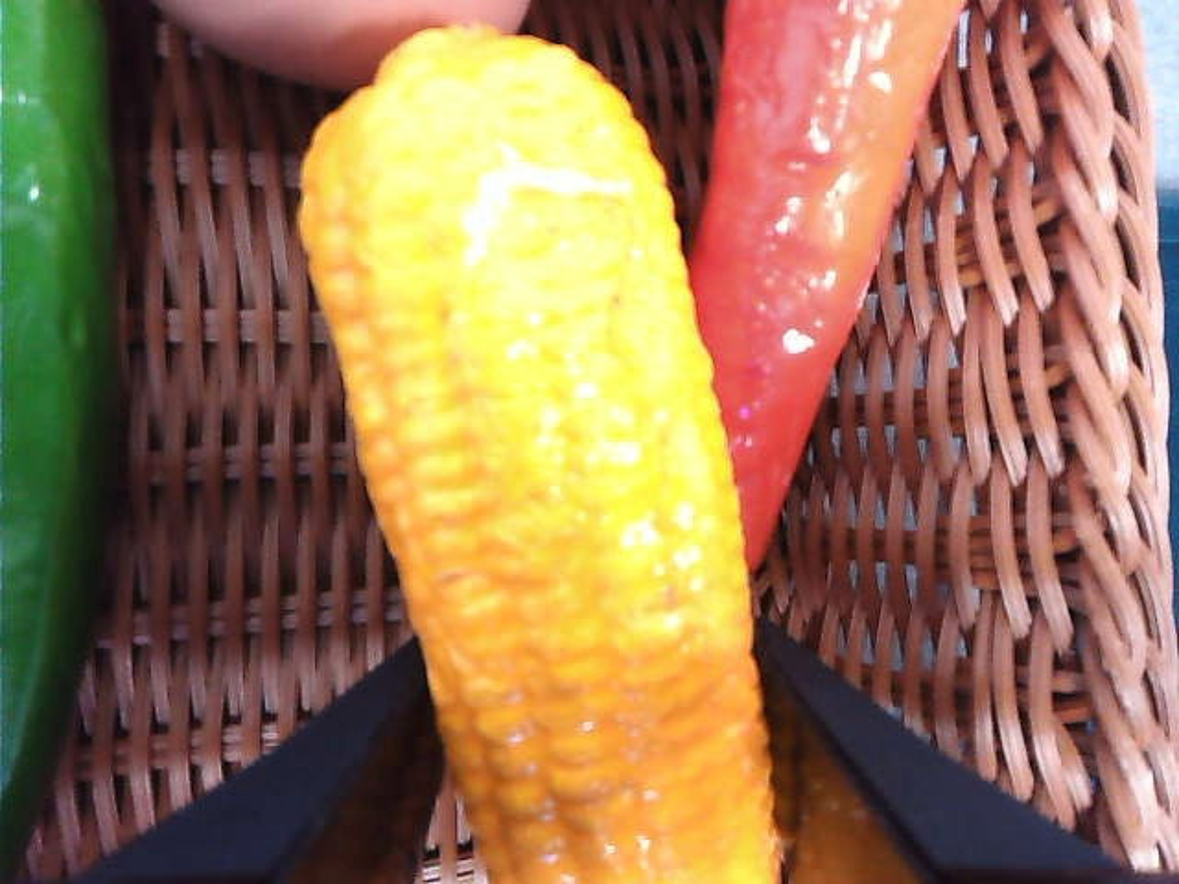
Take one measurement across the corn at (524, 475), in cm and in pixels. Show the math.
Physical span ~ 4.0 cm
Edges: (376, 512), (723, 427)
Span in pixels = sqrt((723 - 376)**2 + (512 - 427)**2) = 357 px
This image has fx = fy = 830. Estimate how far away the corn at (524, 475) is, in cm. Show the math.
Depth = focal length * physical span / span in pixels = 830 * 4.0 / 357 = 9.3 cm
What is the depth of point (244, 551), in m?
0.139
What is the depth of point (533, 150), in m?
0.084
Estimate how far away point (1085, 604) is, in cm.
11.1
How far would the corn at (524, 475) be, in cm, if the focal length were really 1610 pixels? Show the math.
Depth = focal length * physical span / span in pixels = 1610 * 4.0 / 357 = 18.0 cm
